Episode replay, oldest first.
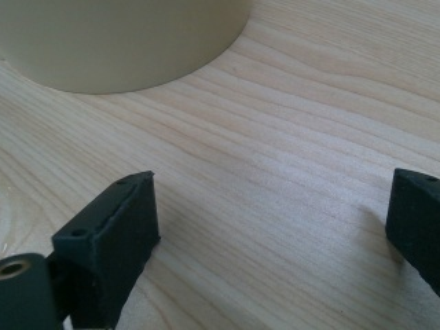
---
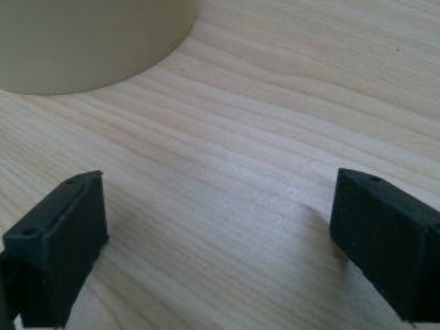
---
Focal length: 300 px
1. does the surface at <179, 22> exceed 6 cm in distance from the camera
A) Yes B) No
A) Yes
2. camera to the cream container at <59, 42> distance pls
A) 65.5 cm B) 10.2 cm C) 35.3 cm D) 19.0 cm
B) 10.2 cm
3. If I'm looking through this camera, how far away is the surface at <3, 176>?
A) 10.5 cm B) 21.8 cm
A) 10.5 cm
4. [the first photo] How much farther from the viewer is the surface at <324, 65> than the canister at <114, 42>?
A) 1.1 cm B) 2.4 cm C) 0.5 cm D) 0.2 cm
B) 2.4 cm
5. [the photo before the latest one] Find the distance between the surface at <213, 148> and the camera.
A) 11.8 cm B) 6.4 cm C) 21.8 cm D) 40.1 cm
A) 11.8 cm
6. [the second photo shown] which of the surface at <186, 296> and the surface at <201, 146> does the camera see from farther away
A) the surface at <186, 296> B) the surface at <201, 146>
B) the surface at <201, 146>
